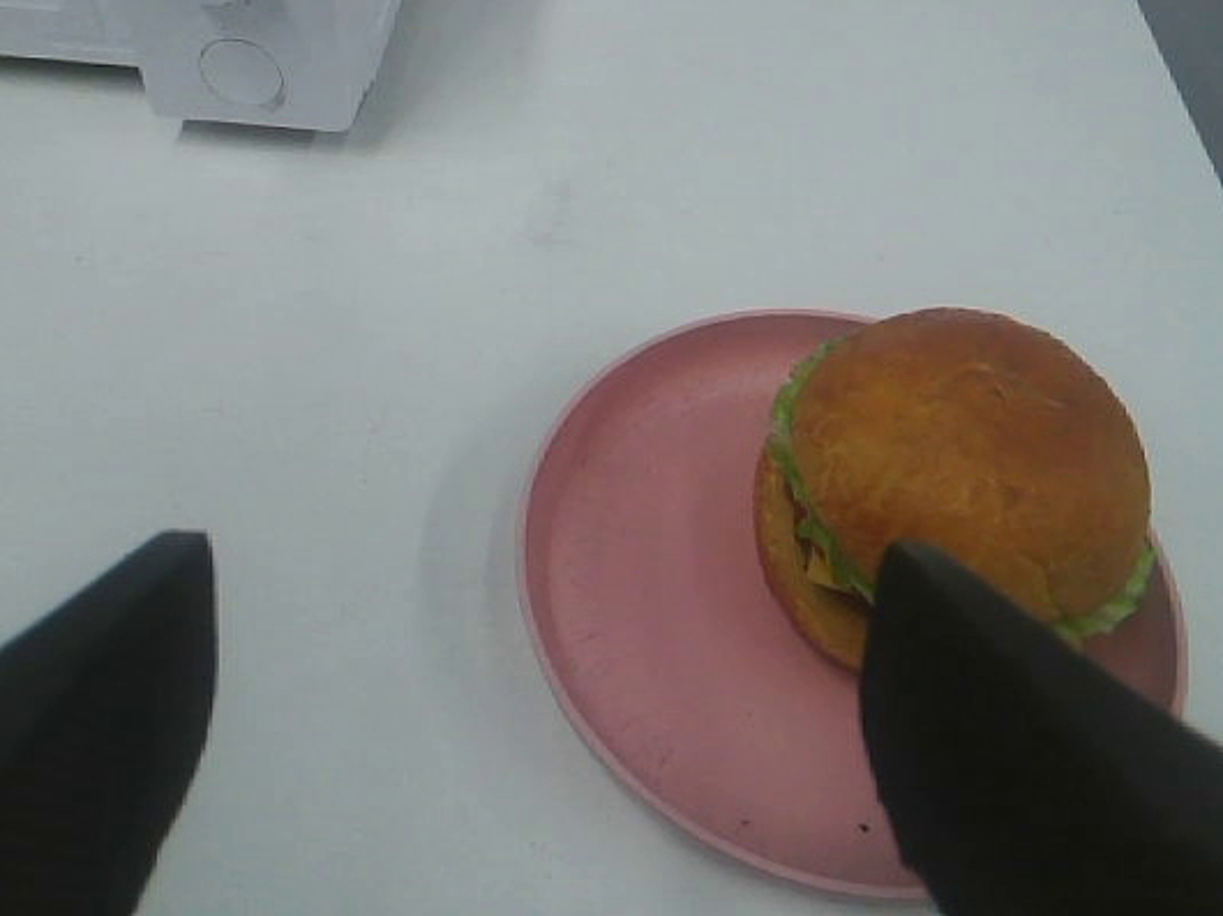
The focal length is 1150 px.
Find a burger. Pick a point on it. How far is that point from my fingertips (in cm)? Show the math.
Where the fingertips would meet: pixel (555, 618), depth ≈ 12.0 cm
Burger: pixel (961, 481), depth ≈ 30.7 cm
Ahead = object depth − fingertip depth = 30.7 − 12.0 = 18.7 cm
Right of the fingertips ≈ 10.8 cm
Down from the fingertips ≈ 1.2 cm
Straight-line distance = √(ahead² + right² + down²) = √(18.7² + 10.8² + 1.2²) = 21.6 cm
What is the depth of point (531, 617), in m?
0.367
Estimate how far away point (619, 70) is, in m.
0.578
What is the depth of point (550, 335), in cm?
46.5
